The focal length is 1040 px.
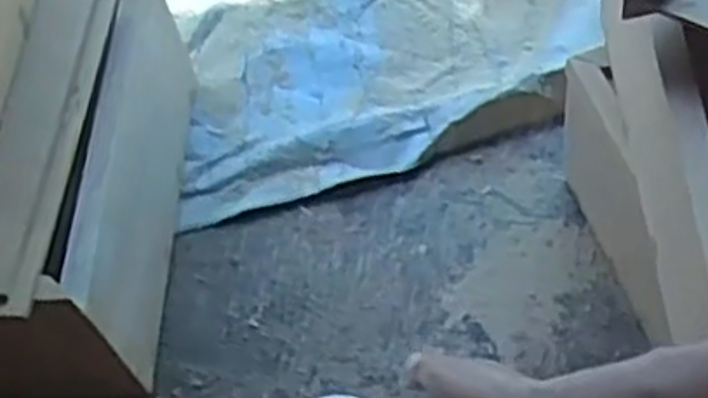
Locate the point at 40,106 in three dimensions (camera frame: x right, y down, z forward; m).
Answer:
(-0.205, -0.060, 0.743)

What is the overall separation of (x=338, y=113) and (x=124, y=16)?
0.18m

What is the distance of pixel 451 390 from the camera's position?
516 mm

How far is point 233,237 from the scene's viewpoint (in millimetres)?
846

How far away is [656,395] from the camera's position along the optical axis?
0.45 metres

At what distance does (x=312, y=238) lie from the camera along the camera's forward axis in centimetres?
83.3

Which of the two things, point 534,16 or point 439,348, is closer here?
point 439,348

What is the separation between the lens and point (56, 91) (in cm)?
75.4

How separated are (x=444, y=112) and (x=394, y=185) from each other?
76mm

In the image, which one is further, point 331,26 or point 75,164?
point 331,26

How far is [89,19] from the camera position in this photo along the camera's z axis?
2.596 feet

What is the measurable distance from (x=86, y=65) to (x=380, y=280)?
0.849ft

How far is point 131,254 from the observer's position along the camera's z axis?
2.457 feet

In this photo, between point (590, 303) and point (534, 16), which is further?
point (534, 16)

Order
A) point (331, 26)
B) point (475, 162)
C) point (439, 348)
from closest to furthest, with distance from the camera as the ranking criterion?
point (439, 348) < point (475, 162) < point (331, 26)

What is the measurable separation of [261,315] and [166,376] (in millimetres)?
82

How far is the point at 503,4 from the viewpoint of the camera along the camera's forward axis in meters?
0.94

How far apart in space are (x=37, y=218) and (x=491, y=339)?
320 mm

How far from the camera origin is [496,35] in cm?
91.8

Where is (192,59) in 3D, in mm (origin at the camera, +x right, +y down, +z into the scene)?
(-134, -117, 928)

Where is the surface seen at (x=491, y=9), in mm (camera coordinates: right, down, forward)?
(123, -169, 935)

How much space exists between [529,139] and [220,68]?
10.84 inches

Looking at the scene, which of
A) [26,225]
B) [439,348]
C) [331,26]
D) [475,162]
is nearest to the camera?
[26,225]
